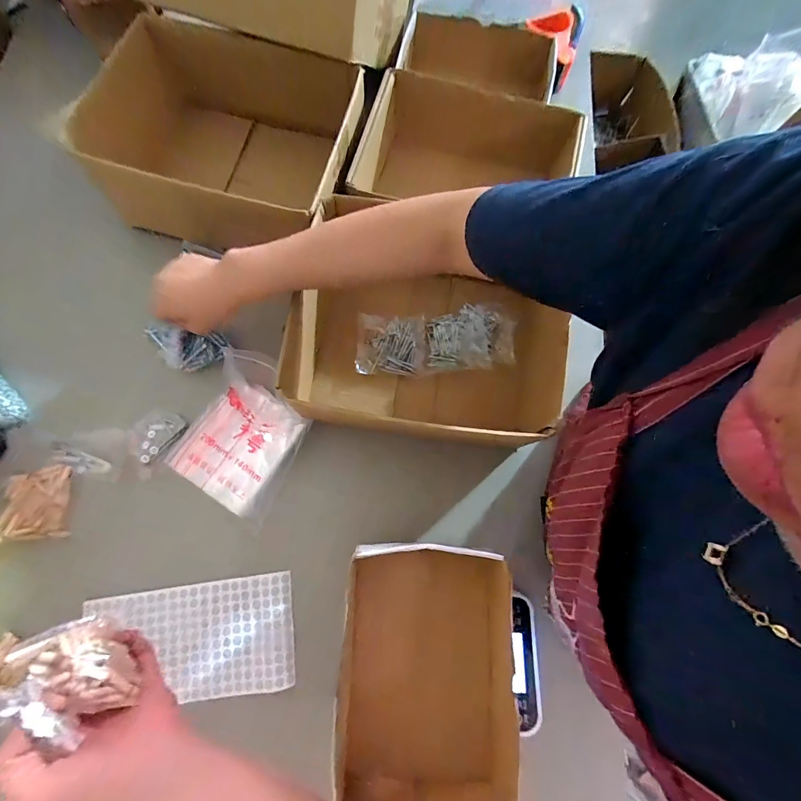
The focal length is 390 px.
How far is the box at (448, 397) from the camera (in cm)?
50.0
